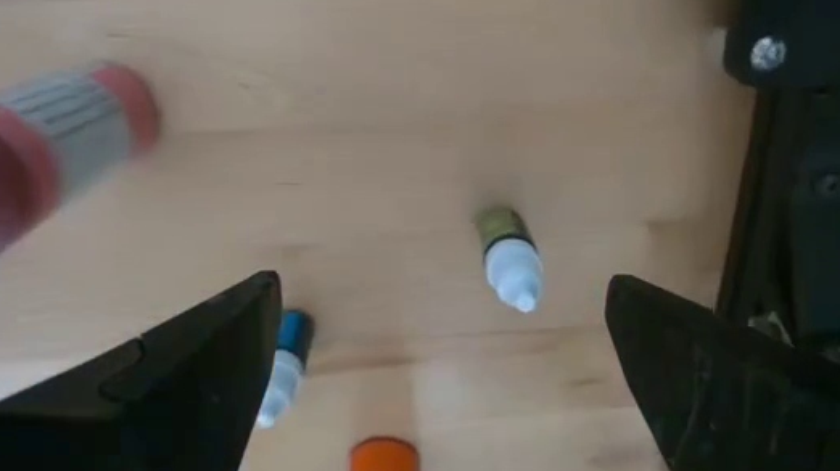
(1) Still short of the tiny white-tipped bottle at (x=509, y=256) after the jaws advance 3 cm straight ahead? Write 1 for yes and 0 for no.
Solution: 1
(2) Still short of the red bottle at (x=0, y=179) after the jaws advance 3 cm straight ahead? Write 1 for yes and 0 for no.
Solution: 0
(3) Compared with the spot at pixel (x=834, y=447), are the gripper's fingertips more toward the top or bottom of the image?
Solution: The gripper's fingertips are nearer the top of the image than the spot at pixel (x=834, y=447).
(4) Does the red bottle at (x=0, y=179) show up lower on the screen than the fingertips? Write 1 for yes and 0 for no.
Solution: 0.
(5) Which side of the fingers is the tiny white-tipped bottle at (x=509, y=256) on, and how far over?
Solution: Roughly 2.2 cm to the right for the tiny white-tipped bottle at (x=509, y=256).
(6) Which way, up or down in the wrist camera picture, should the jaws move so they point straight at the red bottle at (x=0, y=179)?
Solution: Camera frame says up.
